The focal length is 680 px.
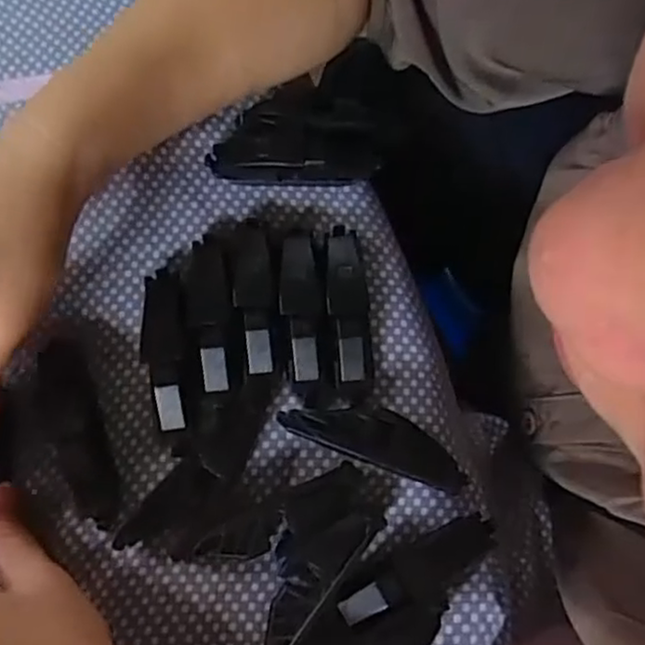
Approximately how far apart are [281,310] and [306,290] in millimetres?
14

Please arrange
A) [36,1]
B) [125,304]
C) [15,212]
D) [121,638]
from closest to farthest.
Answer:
[15,212] → [121,638] → [125,304] → [36,1]

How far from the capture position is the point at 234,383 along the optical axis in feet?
0.958

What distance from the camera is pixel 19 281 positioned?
0.810ft

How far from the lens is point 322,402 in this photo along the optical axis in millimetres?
298

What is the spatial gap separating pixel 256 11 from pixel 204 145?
6.5cm

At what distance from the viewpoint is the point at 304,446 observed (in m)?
0.295

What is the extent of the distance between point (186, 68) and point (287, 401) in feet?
0.486

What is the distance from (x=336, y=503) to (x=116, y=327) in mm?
126

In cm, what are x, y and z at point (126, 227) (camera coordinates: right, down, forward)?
(-9.2, -4.5, 31.9)

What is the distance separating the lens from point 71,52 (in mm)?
344

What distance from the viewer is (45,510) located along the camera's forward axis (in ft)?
0.935

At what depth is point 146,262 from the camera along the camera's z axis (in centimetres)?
31.6

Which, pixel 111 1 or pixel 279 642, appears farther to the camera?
pixel 111 1

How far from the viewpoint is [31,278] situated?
0.819ft

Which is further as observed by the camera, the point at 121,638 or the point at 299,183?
the point at 299,183

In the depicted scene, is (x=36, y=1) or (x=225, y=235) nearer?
(x=225, y=235)

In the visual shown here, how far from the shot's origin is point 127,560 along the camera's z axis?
28.1 centimetres

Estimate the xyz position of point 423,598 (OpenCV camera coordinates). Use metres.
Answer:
(0.040, 0.109, 0.266)

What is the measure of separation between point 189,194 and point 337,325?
0.100 meters

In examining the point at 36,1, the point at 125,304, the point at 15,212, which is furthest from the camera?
the point at 36,1

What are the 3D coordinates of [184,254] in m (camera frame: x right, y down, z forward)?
(-0.065, -0.032, 0.317)

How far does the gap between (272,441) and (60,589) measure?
0.100 metres
